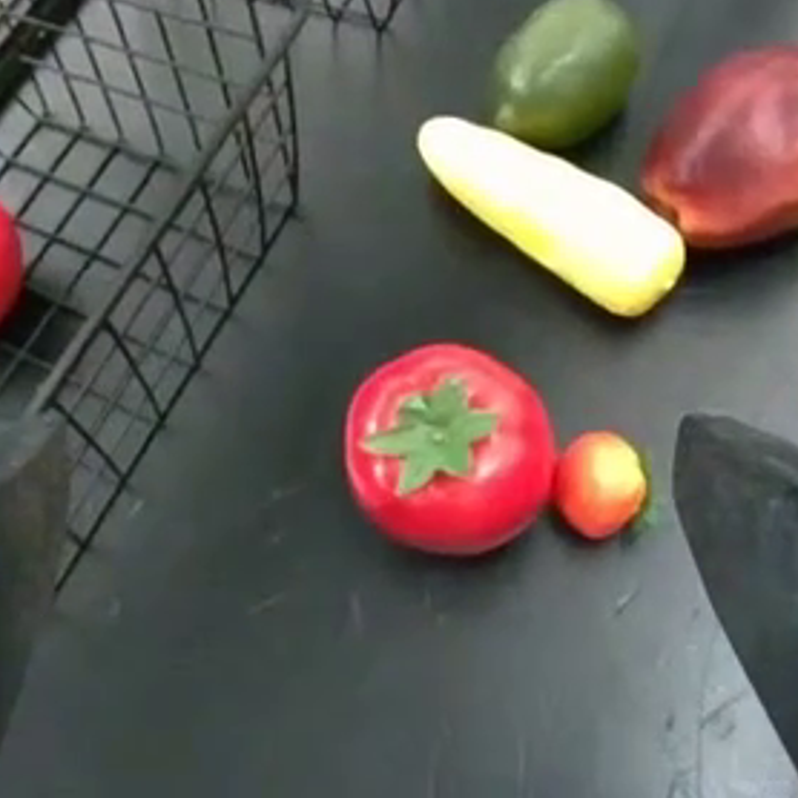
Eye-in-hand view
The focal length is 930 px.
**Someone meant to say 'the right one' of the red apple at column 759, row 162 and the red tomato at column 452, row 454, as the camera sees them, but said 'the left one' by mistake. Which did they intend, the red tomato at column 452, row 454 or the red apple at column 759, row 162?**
the red apple

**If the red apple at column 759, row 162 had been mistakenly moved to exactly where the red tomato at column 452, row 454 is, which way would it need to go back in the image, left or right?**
right

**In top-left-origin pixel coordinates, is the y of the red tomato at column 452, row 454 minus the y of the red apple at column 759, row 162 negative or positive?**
positive

